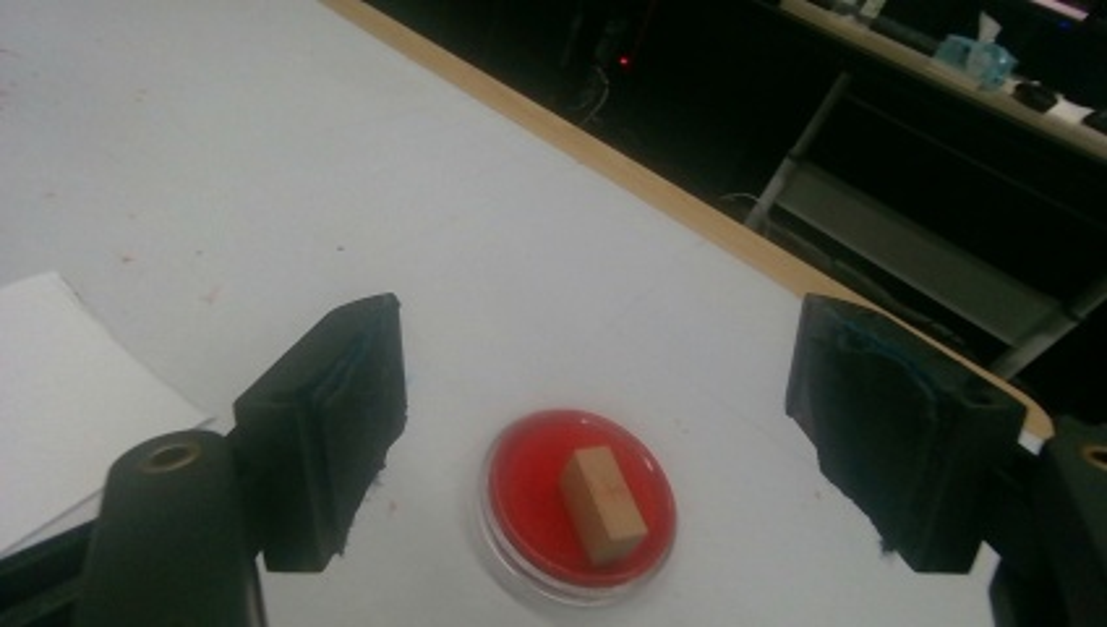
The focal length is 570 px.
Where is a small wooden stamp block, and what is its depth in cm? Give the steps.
Location: (604, 505)
Edge pixels: (576, 450), (624, 557)
Span in pixels = √((624 − 576)² + (557 − 450)²) = 117 px
True span ≈ 4.0 cm
Depth = focal length × true span ÷ span in pixels = 570 × 4.0 ÷ 117 = 19.5 cm
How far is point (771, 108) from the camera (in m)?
1.519
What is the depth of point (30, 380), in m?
0.205
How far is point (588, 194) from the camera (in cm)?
43.0
